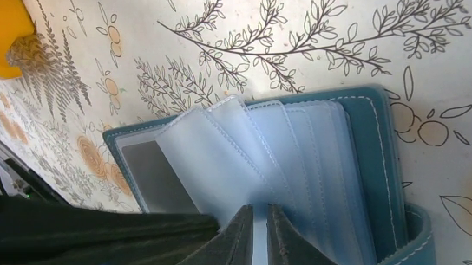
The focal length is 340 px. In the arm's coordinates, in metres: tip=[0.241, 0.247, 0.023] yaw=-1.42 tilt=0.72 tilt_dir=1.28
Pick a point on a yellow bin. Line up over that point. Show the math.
Yellow bin: pixel (7, 18)
Spot straight below the gripper: (261, 211)
Gap right in the image ≈ -0.205 m
Gap up in the image ≈ 0.058 m
Image right, in the arm's axes = (cos(yaw), sin(yaw)) = (cos(-1.42), sin(-1.42)) = (0.150, -0.989)
Image up, in the arm's axes = (-sin(yaw), cos(yaw)) = (0.989, 0.150)
Move = gap right × image right + gap up × image up = -0.205 × (0.150, -0.989) + 0.058 × (0.989, 0.150) = (0.027, 0.211) m
New position = tip + move = (0.241, 0.247) + (0.027, 0.211) = (0.268, 0.458) m
Distance to move = √(0.027² + 0.211²) = 0.213 m
Already lined up (within 0.02 m)? 0.213 ≥ 0.02, so no
